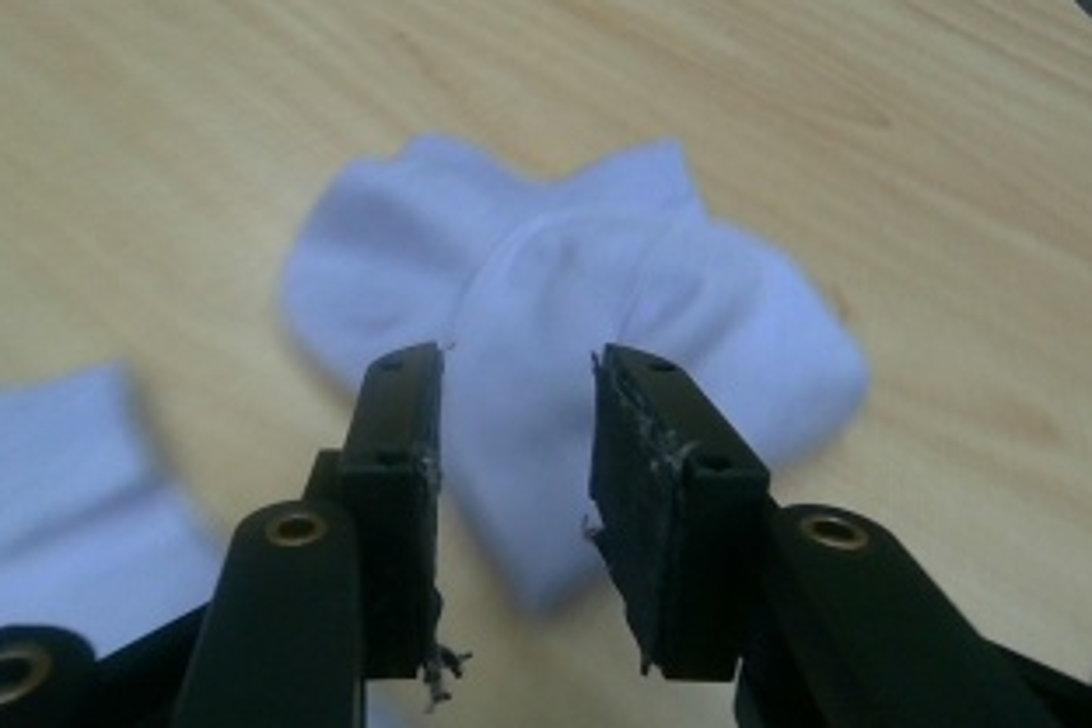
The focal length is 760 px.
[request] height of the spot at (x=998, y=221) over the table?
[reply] 0.0 cm
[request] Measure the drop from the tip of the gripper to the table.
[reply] 4.8 cm
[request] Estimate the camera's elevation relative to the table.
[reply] 15.2 cm
